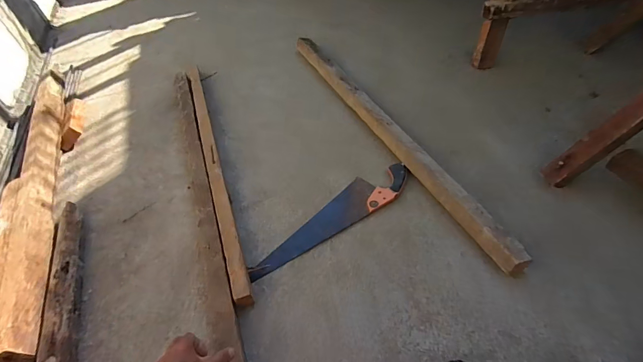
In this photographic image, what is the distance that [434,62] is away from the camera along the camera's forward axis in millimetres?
1263

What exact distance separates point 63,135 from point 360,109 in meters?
0.908

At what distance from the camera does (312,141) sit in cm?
105.3

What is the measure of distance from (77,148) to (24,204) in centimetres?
33.6

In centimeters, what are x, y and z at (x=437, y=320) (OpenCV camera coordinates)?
(21.7, 26.2, 63.4)

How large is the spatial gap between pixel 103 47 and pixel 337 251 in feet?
4.994

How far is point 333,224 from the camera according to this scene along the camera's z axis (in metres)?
0.794

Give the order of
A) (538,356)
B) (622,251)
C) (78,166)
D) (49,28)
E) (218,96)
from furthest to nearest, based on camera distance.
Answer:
(49,28)
(218,96)
(78,166)
(622,251)
(538,356)

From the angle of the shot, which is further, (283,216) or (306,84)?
(306,84)

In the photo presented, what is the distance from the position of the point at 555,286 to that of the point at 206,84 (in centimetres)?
117.1

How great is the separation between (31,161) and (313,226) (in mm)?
764

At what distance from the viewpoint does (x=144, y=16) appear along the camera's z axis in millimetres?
1988

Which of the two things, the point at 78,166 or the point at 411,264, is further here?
the point at 78,166

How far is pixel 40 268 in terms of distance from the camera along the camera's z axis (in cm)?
71.1

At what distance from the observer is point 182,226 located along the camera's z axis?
81.4 centimetres

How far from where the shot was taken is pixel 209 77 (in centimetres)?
124.0

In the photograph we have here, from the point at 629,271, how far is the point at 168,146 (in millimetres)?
1167

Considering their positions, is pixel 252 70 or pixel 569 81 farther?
pixel 252 70

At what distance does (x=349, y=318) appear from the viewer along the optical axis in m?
0.652

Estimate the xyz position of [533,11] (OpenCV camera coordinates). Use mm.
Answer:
(656, -524, 1048)

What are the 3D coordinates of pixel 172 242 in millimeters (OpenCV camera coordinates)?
(-348, 143, 790)

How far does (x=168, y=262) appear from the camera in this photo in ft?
2.484

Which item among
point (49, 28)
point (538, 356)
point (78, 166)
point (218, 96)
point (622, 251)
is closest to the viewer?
point (538, 356)
